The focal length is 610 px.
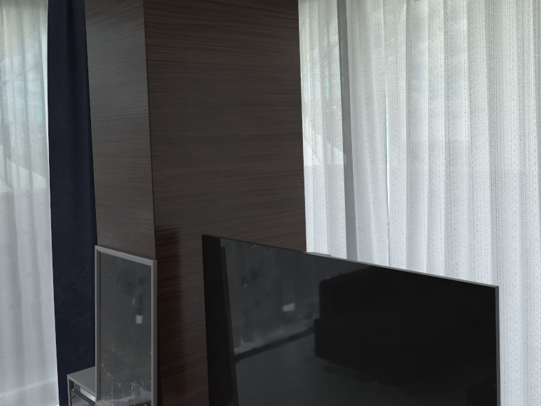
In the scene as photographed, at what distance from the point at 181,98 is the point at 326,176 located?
1.47 metres

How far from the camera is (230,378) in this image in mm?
2330

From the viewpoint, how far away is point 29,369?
12.5 ft

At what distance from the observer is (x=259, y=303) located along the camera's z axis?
7.04ft

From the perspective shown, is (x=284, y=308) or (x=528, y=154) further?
(x=528, y=154)

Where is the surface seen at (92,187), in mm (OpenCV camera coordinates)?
(-1147, -103, 3989)

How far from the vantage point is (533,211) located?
9.06 feet

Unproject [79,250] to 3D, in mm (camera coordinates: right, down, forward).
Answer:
(-1193, 291, 3897)

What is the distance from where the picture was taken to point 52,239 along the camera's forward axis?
380 cm

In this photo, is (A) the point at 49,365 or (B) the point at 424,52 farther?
(A) the point at 49,365

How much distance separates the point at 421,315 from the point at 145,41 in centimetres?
141

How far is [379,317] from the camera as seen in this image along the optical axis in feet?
5.69

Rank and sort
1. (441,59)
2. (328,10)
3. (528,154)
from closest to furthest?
(528,154), (441,59), (328,10)

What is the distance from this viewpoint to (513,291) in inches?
114

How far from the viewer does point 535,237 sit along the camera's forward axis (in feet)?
9.11

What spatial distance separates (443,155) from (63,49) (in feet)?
7.71

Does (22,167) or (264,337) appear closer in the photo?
(264,337)

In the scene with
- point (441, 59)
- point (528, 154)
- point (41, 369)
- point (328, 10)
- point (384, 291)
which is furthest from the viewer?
point (41, 369)

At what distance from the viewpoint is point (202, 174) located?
2470 millimetres

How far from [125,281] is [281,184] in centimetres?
78

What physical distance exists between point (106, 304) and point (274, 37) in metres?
1.37

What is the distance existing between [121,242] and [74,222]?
145 cm

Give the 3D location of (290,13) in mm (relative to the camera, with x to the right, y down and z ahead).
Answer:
(89, -860, 2718)
